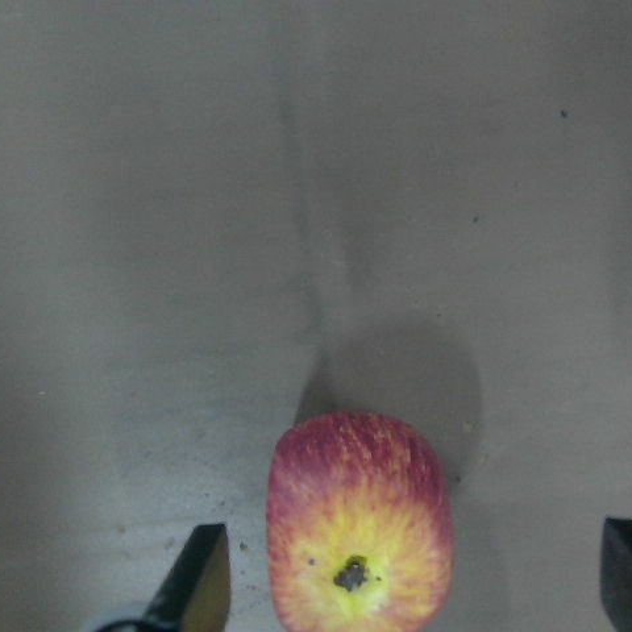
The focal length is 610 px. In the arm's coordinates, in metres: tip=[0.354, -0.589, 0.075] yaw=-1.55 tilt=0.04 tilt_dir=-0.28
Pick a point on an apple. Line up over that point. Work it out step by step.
Apple: pixel (358, 514)
Spot straight below the gripper: (408, 519)
Gap right in the picture ≈ -0.014 m
Gap up in the picture ≈ 0.001 m
Picture right, in the arm's axes = (cos(yaw), sin(yaw)) = (cos(-1.55), sin(-1.55)) = (0.021, -1.000)
Picture up, in the arm's axes = (-sin(yaw), cos(yaw)) = (1.000, 0.021)
Move = gap right × picture right + gap up × picture up = -0.014 × (0.021, -1.000) + 0.001 × (1.000, 0.021) = (0.001, 0.014) m
New position = tip + move = (0.354, -0.589) + (0.001, 0.014) = (0.355, -0.575) m
Distance to move = √(0.001² + 0.014²) = 0.014 m
Lined up before the move (within 0.02 m)? 0.014 < 0.02, so yes
